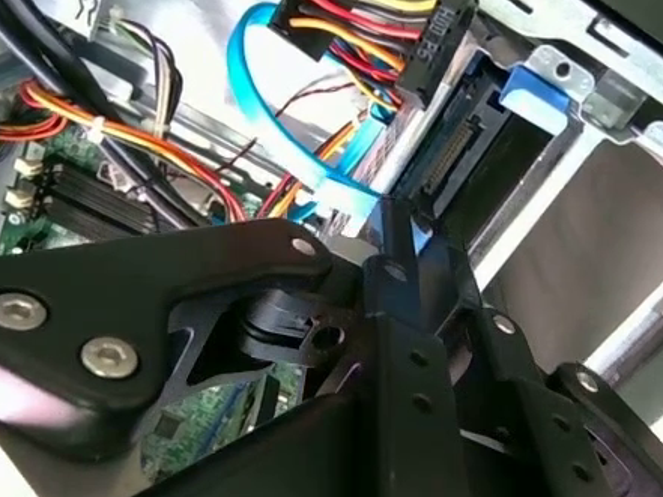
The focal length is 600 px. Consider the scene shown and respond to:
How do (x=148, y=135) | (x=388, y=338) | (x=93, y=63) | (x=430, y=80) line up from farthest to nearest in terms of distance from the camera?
(x=93, y=63), (x=148, y=135), (x=430, y=80), (x=388, y=338)

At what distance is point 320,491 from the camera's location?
0.230ft

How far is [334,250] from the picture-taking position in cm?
12.0

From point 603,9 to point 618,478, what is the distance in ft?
0.306

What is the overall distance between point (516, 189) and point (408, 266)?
55mm

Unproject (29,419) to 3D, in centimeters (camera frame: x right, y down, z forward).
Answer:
(-3.4, 1.9, 6.7)

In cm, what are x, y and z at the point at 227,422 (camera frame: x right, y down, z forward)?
(-6.8, 11.5, 39.0)

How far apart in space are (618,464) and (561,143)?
87 millimetres

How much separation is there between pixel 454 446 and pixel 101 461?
4.4 cm

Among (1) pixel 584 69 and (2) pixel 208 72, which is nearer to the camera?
(1) pixel 584 69

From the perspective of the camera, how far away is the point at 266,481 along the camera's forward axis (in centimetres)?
6.9

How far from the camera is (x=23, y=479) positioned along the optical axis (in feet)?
0.213

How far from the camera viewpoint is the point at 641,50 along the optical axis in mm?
125

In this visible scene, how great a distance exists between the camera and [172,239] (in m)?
0.098

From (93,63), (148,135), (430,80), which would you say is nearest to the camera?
(430,80)

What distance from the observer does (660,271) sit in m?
0.164

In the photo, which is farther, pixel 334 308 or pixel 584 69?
pixel 584 69

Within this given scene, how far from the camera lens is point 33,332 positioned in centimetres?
7.0

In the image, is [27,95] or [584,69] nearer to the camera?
[584,69]

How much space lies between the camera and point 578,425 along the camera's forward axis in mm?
91

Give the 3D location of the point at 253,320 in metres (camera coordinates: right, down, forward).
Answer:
(-0.014, 0.013, 0.108)

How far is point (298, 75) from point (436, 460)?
260mm

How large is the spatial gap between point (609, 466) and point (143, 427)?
0.079 meters
